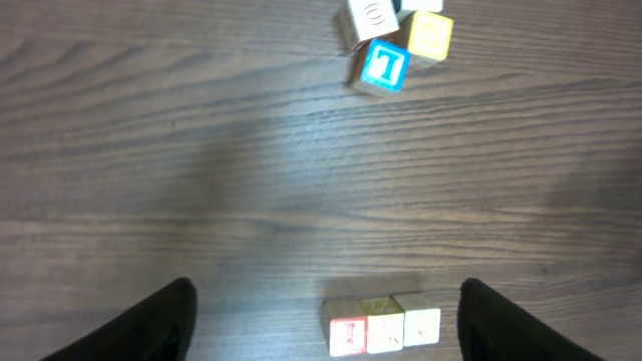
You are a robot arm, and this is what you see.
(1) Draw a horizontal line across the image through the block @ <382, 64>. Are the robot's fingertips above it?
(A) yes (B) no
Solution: (B) no
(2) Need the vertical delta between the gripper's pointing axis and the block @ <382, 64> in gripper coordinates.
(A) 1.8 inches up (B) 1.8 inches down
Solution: (A) 1.8 inches up
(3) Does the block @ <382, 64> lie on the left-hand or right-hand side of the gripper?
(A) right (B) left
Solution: (A) right
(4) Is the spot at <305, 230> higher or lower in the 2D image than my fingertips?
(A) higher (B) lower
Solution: (A) higher
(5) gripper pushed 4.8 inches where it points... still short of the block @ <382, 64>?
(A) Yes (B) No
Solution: (A) Yes
